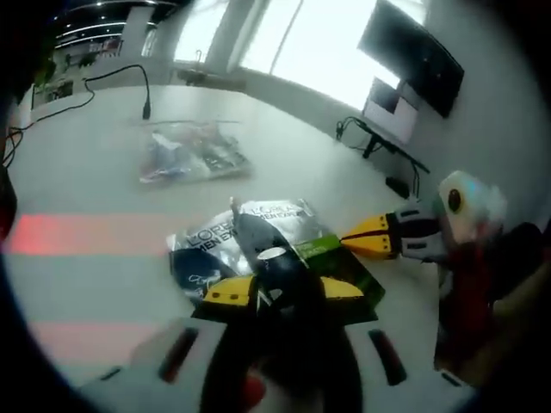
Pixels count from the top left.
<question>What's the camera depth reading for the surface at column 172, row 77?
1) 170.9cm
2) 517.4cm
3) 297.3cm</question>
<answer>1) 170.9cm</answer>
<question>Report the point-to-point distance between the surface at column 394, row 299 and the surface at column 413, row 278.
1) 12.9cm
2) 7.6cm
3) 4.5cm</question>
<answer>2) 7.6cm</answer>
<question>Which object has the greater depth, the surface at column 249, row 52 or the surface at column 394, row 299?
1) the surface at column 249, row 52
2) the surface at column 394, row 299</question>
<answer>1) the surface at column 249, row 52</answer>
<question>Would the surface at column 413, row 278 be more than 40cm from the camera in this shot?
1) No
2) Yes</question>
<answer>1) No</answer>
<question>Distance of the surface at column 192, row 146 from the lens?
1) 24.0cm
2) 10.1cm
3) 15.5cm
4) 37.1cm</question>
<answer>1) 24.0cm</answer>
